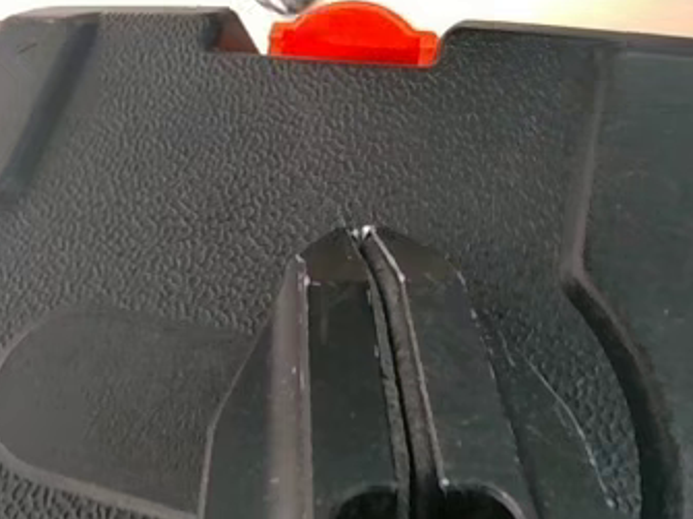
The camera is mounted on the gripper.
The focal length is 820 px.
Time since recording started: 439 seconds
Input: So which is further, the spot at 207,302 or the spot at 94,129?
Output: spot at 94,129
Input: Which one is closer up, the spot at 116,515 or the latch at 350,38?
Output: spot at 116,515
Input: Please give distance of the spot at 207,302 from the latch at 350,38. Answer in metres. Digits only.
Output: 0.050
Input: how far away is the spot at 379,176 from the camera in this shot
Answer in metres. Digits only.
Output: 0.122
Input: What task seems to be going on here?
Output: Possibly handling or opening a plastic case
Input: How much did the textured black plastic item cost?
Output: Can't tell from the photo
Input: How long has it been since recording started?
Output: 439 seconds
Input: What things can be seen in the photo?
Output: Black textured plastic case, orange-red tab, dark gripper jaws
